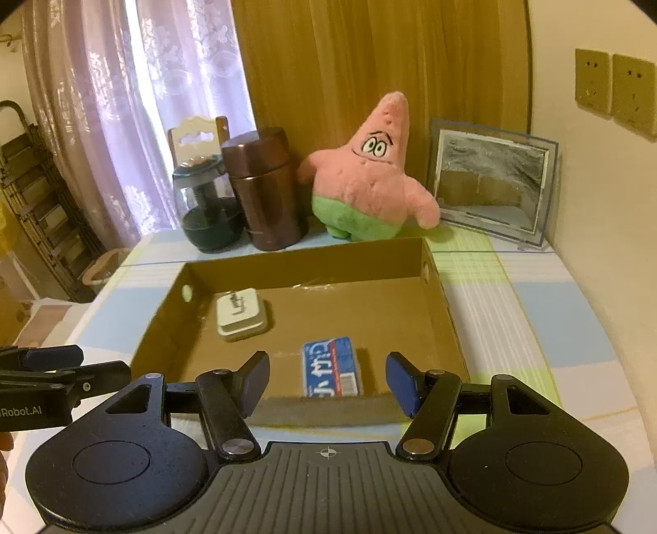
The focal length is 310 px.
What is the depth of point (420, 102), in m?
0.431
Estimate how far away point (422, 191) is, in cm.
42.5
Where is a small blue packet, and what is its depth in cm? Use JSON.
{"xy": [329, 371], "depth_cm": 28.1}
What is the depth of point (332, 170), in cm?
43.9
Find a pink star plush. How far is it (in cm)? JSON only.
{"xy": [364, 193], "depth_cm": 41.5}
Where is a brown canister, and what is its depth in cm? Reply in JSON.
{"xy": [256, 158], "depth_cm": 42.7}
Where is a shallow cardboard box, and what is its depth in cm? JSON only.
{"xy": [380, 293], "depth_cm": 39.7}
